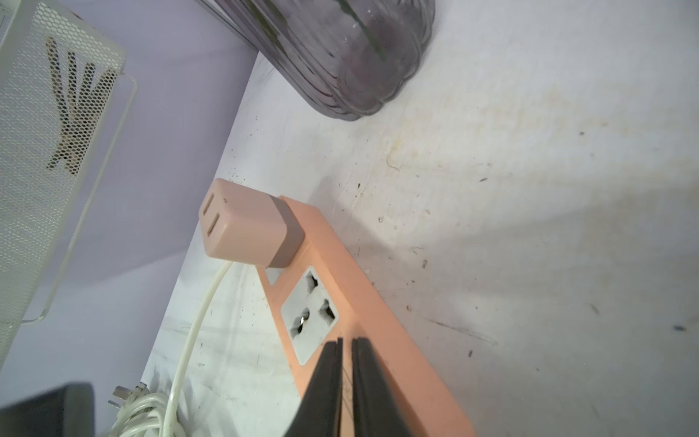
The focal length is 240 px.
Prompt: Taking depth into account, what's the distance between the spot at pixel (263, 258) and the spot at pixel (490, 76)? (Unit: cm) Leave out the unit.
Response: 14.8

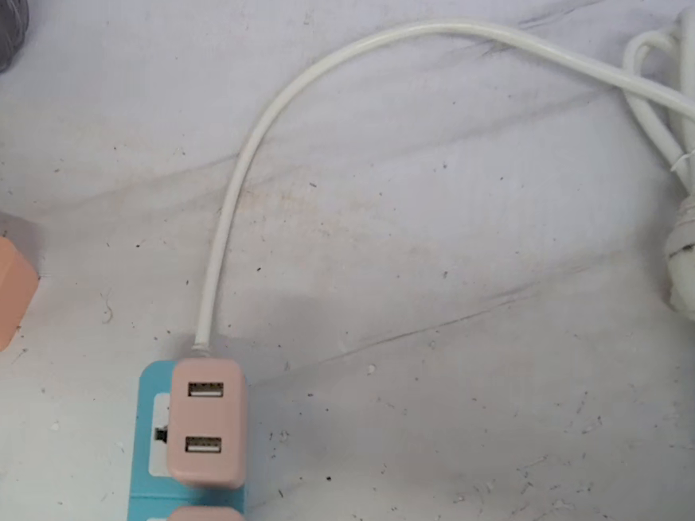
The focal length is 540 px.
Prompt: Taking depth into account, what's the distance between the spot at pixel (241, 238) and the spot at pixel (532, 452)? (Unit: cm) Leave out the unit.
Response: 17.5

